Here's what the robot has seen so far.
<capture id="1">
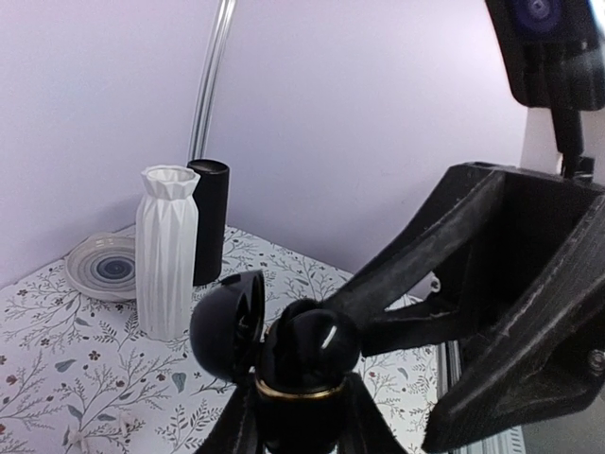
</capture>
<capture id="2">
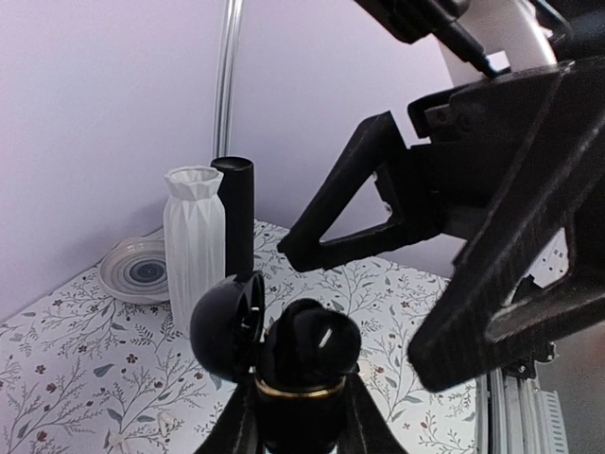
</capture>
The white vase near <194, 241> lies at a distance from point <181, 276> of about 57 millimetres.
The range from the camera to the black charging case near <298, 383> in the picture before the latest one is 67 millimetres.
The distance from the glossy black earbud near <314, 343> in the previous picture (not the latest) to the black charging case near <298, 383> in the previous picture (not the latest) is 10 millimetres.
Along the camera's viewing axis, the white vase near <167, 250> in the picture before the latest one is 359 millimetres out.
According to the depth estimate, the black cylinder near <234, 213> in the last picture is 515 millimetres from the camera.
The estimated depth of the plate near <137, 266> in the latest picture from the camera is 550 millimetres.
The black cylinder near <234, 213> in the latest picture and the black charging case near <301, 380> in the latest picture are 463 millimetres apart.
